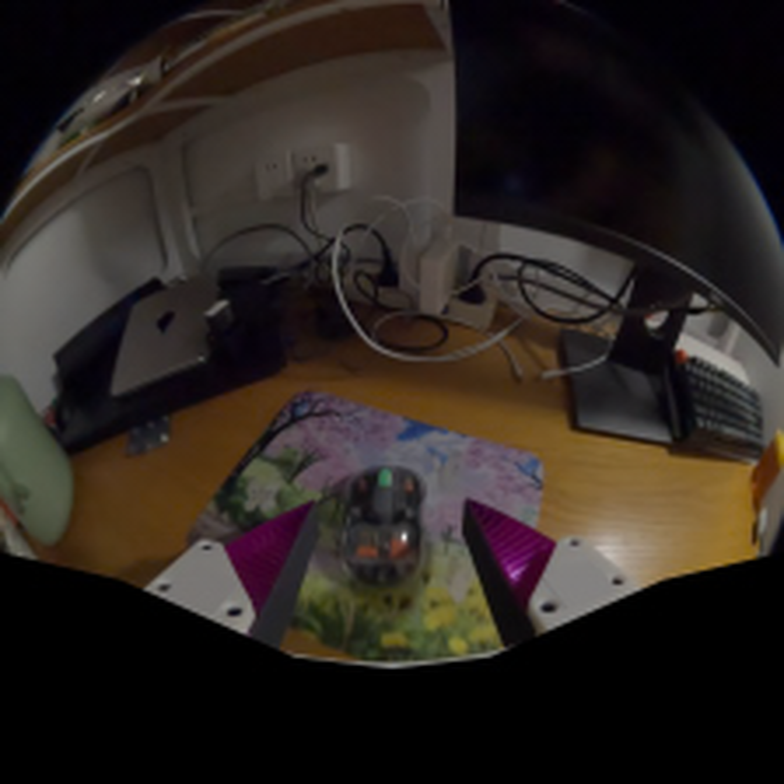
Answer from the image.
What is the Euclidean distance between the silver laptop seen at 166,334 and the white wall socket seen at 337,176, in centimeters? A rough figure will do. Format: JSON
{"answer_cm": 35}

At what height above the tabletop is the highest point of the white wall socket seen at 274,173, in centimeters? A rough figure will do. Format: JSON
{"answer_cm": 25}

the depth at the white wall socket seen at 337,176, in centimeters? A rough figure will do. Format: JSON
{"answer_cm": 39}

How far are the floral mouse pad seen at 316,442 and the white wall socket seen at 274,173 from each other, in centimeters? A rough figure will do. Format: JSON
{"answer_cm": 46}

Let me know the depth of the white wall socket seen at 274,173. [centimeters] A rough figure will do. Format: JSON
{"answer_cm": 40}

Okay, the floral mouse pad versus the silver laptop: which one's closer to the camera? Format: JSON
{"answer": "floral mouse pad"}

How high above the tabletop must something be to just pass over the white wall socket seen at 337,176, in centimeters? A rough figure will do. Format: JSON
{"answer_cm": 25}

